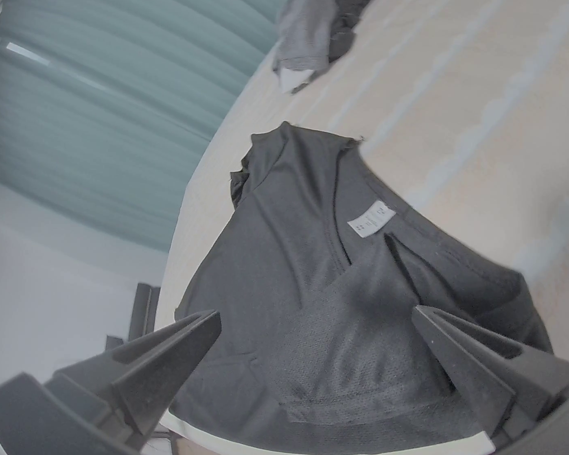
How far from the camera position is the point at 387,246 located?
125mm

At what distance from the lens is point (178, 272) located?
29.09 inches

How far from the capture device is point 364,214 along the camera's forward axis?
0.503 feet

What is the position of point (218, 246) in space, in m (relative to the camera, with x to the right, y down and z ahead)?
(-0.128, 0.037, 0.409)

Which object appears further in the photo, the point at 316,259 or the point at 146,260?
the point at 146,260

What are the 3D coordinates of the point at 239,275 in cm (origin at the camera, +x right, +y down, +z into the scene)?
(-6.5, 6.8, 29.8)

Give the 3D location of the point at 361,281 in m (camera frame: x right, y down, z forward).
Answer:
(0.050, 0.036, 0.132)

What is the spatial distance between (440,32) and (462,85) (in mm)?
91

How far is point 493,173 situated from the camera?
84mm

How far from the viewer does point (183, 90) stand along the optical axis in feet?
4.192

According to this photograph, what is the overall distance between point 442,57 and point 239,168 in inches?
16.90

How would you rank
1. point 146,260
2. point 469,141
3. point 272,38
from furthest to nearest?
point 146,260 > point 272,38 > point 469,141

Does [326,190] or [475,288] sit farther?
[326,190]

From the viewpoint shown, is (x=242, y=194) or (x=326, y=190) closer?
(x=326, y=190)

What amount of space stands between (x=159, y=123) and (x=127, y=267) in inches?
65.76

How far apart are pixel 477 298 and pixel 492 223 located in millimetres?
42

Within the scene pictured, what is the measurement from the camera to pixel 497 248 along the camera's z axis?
0.249ft

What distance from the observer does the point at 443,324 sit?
6.2cm

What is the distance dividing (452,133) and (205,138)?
178.0cm

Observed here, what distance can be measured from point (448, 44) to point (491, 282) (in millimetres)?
209

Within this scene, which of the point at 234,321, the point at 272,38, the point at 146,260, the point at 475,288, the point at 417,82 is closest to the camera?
the point at 475,288

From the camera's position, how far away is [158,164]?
5.528 ft

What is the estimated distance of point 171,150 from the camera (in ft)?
5.269
